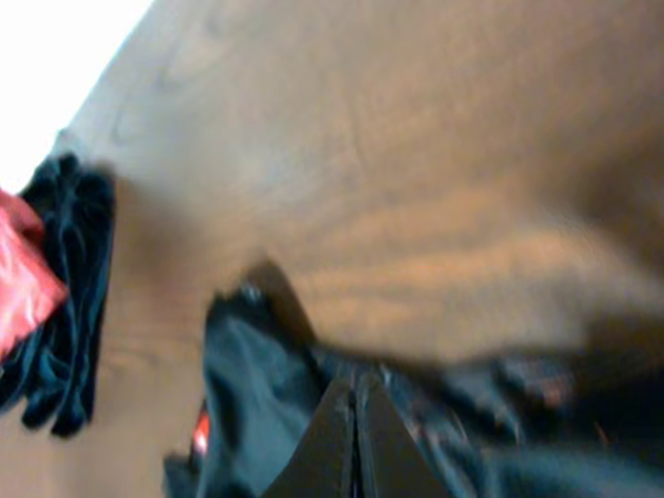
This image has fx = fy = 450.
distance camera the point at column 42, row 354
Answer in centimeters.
45.6
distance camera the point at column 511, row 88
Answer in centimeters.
16.8
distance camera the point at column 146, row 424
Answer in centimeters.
38.4
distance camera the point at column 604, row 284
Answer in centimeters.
14.2
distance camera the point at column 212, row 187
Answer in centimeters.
32.6
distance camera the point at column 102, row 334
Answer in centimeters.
47.1
